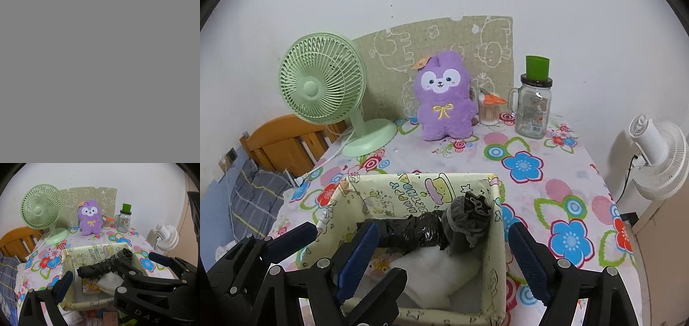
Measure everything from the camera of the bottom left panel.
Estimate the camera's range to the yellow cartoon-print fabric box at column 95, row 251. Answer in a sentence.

From the viewpoint of this photo, the yellow cartoon-print fabric box at column 95, row 251 is 0.223 metres away.

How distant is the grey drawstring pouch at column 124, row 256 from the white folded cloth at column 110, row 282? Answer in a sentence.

The Euclidean distance from the white folded cloth at column 110, row 282 to the grey drawstring pouch at column 124, row 256 measures 0.078 metres.

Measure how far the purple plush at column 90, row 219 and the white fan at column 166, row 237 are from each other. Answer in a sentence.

The vector from the purple plush at column 90, row 219 to the white fan at column 166, row 237 has a length of 0.688 metres.

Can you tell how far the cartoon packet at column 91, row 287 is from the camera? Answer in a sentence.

From where the picture was taken, the cartoon packet at column 91, row 287 is about 0.190 metres away.

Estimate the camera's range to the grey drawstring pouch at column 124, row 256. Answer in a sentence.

The camera sees the grey drawstring pouch at column 124, row 256 at a depth of 0.195 metres.

